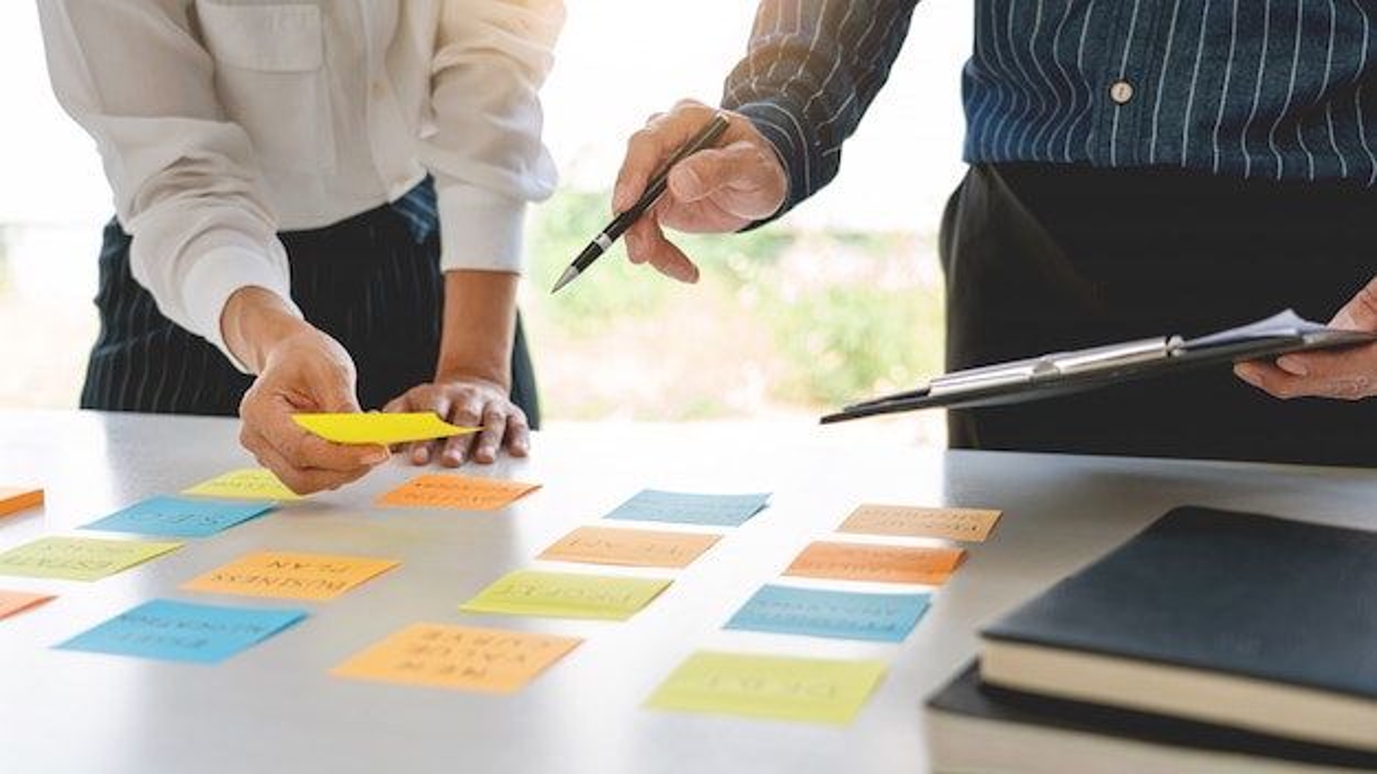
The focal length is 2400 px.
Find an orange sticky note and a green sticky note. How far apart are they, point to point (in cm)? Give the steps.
Orange sticky note: at (458, 658), depth ≈ 85.4 cm
Green sticky note: at (770, 687), depth ≈ 81.0 cm
Offset across the image ≈ 11.0 cm
Depth offset = 85.4 - 81.0 = 4.4 cm
Total distance = √(offset across the image² + depth offset²) = √(11.0² + 4.4²) = 11.8 cm
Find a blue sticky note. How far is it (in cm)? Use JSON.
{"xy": [183, 632], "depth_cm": 89.6}
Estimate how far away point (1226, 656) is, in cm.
73.3
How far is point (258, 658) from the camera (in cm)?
86.7
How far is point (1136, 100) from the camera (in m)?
1.166
